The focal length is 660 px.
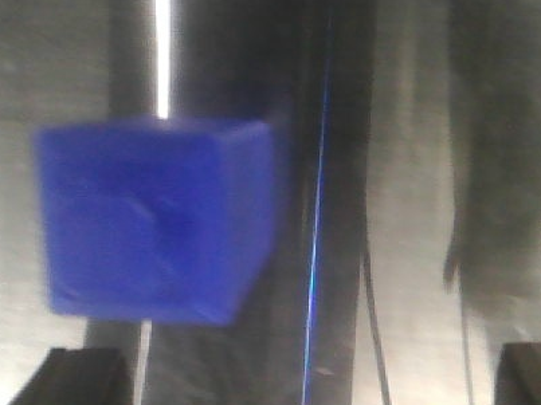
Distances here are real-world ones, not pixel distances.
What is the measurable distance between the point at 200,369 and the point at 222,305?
8.3 centimetres

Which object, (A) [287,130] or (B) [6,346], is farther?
(B) [6,346]

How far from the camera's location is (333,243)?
0.218 m

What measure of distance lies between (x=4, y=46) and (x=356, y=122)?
11.7 centimetres

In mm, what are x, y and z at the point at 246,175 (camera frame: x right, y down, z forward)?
(-7, -8, 182)

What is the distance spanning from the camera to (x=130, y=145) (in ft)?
0.495

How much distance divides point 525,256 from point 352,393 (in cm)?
7.4

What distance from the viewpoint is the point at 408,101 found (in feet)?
0.681

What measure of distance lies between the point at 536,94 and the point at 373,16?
56 millimetres

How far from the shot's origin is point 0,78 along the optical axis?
8.87 inches

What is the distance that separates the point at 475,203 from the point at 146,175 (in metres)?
0.111

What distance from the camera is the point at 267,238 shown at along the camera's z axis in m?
0.218

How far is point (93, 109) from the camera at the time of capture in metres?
0.222

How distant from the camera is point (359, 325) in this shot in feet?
0.725

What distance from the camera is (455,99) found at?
0.674ft

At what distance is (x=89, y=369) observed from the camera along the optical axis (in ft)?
0.346

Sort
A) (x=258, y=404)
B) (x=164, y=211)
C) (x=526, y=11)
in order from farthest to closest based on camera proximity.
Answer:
(x=258, y=404), (x=526, y=11), (x=164, y=211)

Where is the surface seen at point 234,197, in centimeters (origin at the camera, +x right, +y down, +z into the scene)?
(-0.9, -0.1, 16.5)

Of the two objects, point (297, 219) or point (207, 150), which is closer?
point (207, 150)

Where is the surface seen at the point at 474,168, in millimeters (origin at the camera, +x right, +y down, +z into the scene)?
(65, -11, 208)

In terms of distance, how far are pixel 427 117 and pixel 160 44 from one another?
89mm

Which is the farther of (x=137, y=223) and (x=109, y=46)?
(x=109, y=46)

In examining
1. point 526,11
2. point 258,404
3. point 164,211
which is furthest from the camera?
point 258,404
